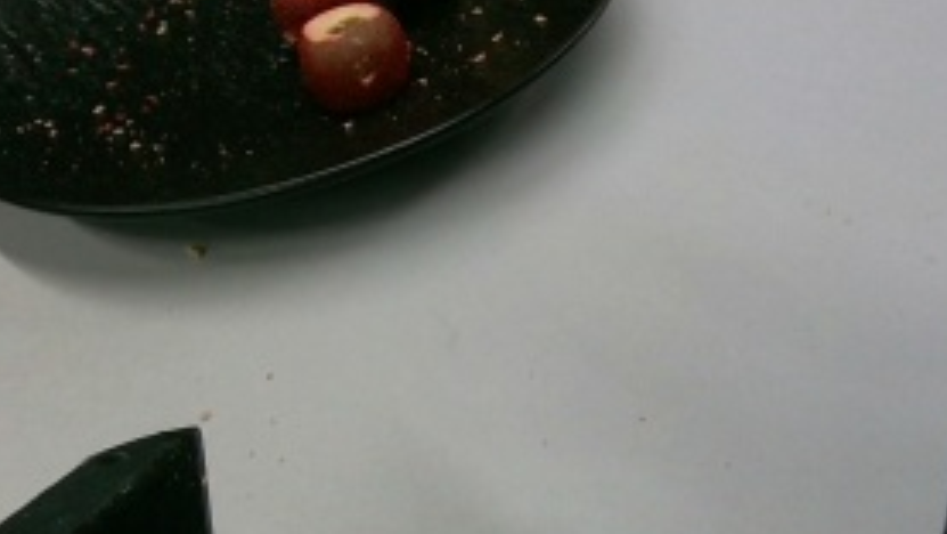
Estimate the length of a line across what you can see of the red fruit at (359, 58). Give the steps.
Physical size: about 2.6 cm
Edge pixels: (302, 58), (408, 58)
Size in pixels = 408 - 302 = 106 px
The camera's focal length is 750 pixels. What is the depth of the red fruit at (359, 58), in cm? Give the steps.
Depth = focal length * physical size / size in pixels = 750 * 2.6 / 106 = 18.4 cm
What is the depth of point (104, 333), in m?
0.174
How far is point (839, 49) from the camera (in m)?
0.204
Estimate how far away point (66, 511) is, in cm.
6.9
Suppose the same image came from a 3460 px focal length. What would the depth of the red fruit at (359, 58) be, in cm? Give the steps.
Depth = focal length * physical size / size in pixels = 3460 * 2.6 / 106 = 84.9 cm
